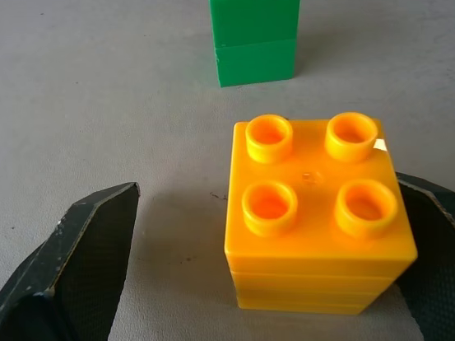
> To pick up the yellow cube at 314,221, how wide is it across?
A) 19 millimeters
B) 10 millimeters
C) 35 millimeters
C) 35 millimeters
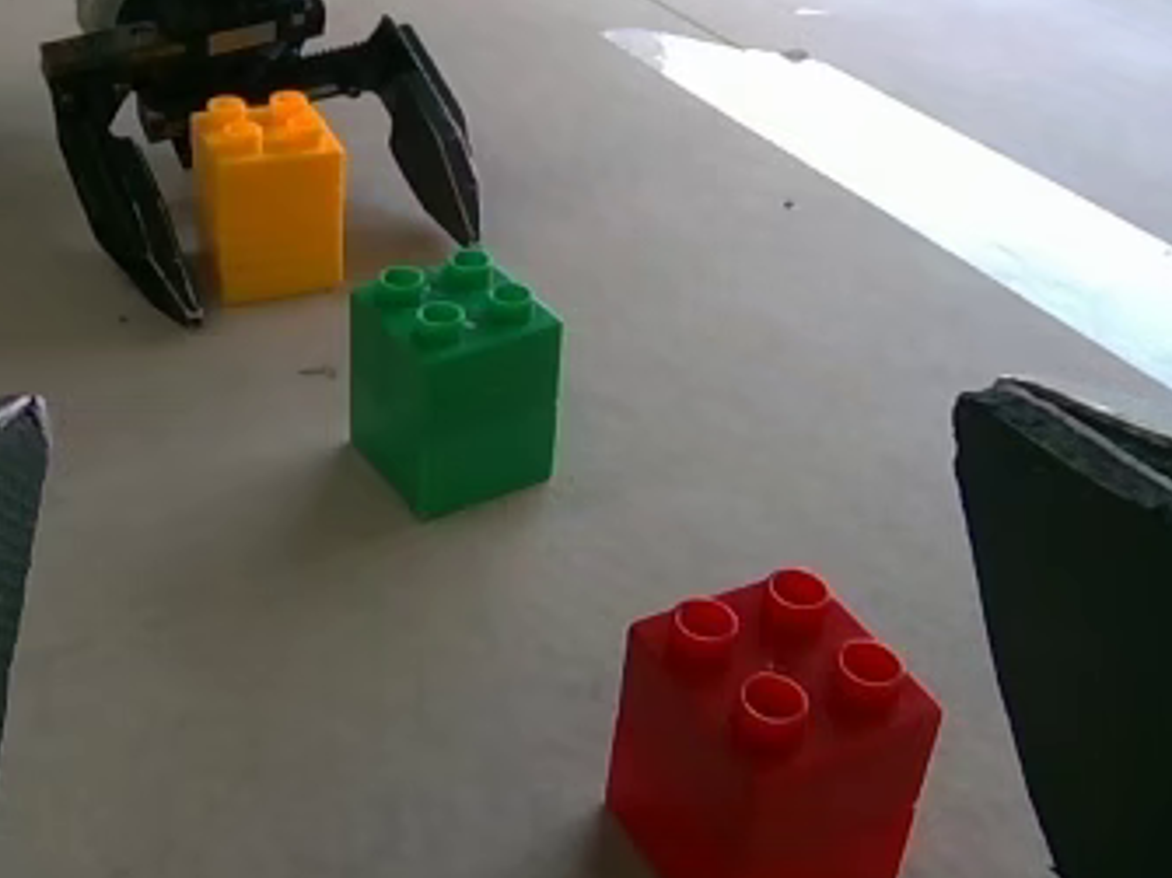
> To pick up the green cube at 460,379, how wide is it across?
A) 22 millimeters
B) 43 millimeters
B) 43 millimeters
